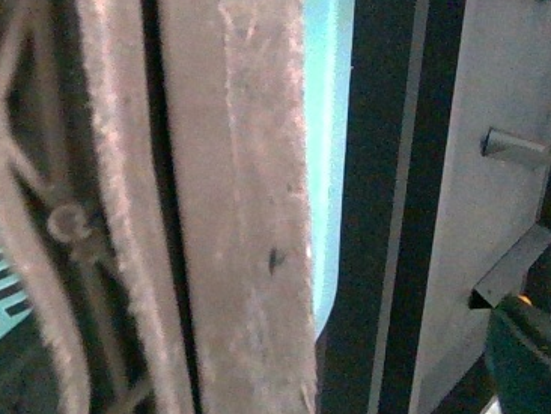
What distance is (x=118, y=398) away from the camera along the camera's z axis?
88 mm

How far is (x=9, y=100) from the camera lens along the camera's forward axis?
0.071 m

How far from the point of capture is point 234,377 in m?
0.095

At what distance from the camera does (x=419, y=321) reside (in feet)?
2.536

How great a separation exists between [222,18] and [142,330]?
4.5 cm

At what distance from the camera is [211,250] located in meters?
0.087

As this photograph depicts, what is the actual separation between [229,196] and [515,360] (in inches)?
1.99

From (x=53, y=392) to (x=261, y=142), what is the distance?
4.5 centimetres

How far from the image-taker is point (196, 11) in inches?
3.05

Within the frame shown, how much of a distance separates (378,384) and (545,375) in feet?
2.228

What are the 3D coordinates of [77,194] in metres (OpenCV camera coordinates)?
(-0.026, -0.002, 0.077)

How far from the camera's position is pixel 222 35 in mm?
79

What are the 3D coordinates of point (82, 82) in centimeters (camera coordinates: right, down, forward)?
(-2.4, -1.6, 7.3)

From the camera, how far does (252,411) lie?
98 mm

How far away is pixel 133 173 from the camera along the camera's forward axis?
7.8 cm

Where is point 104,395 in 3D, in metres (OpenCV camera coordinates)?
(-0.025, 0.027, 0.087)
